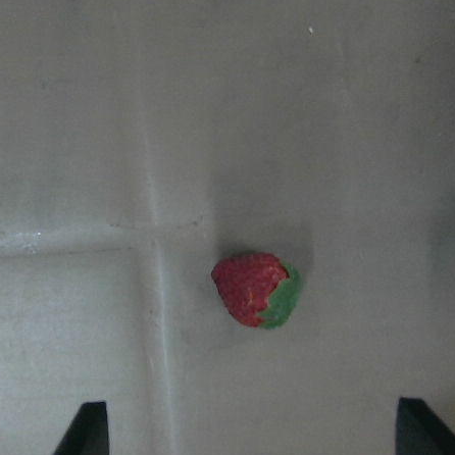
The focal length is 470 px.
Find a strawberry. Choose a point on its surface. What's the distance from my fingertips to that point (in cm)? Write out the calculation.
Where the fingertips would meet: at (249, 412), depth: about 16.0 cm
Strawberry: at (258, 287), depth: about 18.0 cm
Ahead = object depth - fingertip depth = 18.0 - 16.0 = 2.0 cm
Right of the fingertips: about 0.5 cm
Down from the fingertips: about -4.1 cm
Distance = sqrt(ahead^2 + right^2 + down^2) = sqrt(2.0^2 + 0.5^2 + (-4.1)^2) = 4.6 cm
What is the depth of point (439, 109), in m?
0.18
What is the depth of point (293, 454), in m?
0.20
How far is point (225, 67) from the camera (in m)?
0.17
